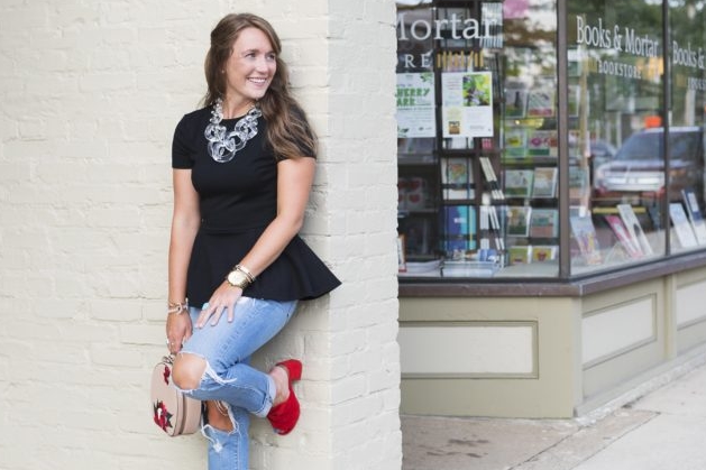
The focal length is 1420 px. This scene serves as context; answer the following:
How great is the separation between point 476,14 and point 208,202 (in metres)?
3.84

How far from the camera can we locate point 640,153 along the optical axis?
29.9ft

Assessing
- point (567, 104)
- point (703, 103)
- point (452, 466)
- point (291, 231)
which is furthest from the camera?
point (703, 103)

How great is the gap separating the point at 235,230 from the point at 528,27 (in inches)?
153

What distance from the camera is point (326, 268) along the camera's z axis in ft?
15.5

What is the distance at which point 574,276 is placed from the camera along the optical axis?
7871 mm

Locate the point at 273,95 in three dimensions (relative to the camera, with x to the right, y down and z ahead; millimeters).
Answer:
(-261, -455, 4655)

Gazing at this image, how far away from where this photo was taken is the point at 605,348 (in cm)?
818

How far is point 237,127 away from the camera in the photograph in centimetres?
464

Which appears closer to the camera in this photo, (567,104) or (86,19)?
(86,19)

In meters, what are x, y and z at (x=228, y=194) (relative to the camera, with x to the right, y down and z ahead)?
(-0.41, -0.13, 4.62)

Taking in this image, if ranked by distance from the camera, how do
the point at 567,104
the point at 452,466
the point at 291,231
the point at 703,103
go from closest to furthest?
the point at 291,231 < the point at 452,466 < the point at 567,104 < the point at 703,103

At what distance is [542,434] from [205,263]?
3.10 metres

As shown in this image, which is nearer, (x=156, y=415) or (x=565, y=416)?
(x=156, y=415)

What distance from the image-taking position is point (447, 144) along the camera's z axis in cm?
810

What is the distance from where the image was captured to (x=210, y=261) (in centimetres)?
466

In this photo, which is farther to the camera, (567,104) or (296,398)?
(567,104)

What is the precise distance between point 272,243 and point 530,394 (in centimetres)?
348

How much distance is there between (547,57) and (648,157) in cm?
149

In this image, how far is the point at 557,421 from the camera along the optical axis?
24.9 ft

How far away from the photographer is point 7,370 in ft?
17.8

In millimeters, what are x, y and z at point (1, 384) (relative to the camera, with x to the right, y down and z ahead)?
(-1356, 576, 5444)

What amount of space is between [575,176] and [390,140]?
3.24 meters
